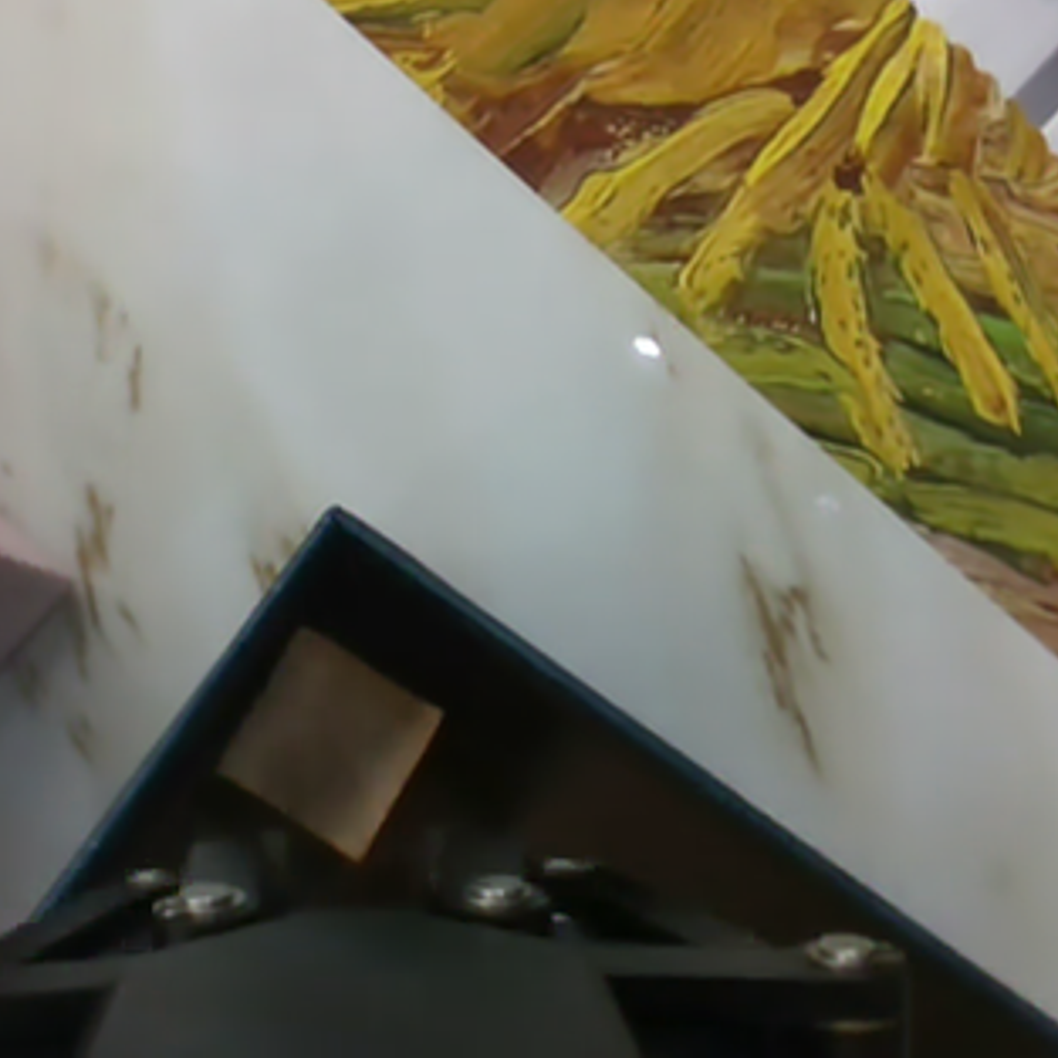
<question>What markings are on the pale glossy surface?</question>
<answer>It has scattered brownish, marble-like veins.</answer>
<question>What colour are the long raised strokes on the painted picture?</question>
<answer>The long raised strokes are yellow.</answer>
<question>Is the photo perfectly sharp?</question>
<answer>No, the photo looks somewhat soft and blurry.</answer>
